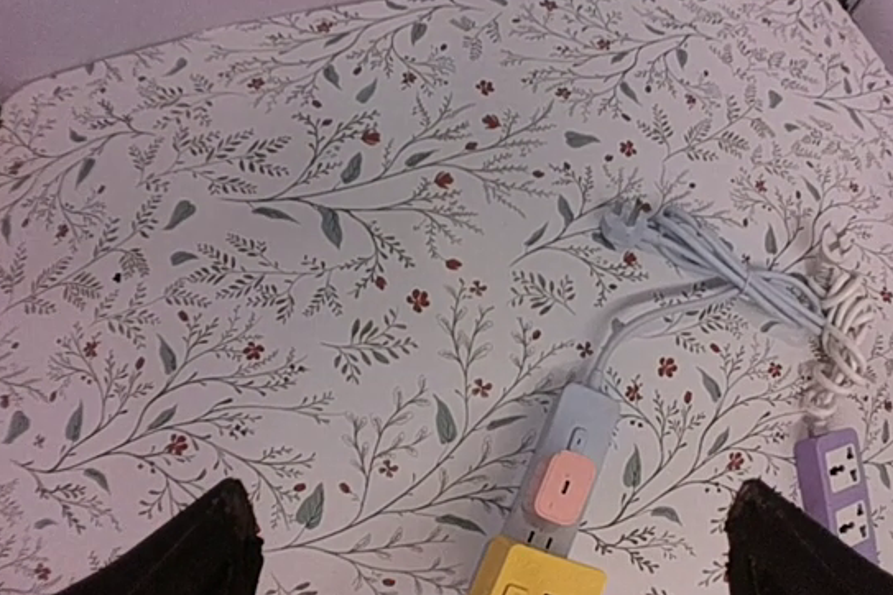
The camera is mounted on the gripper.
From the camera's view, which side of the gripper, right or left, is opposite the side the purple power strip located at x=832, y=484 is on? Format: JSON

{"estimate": "left"}

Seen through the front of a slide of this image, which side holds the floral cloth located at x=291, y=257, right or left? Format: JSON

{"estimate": "left"}

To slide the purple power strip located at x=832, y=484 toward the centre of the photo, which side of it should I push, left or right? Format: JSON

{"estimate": "right"}

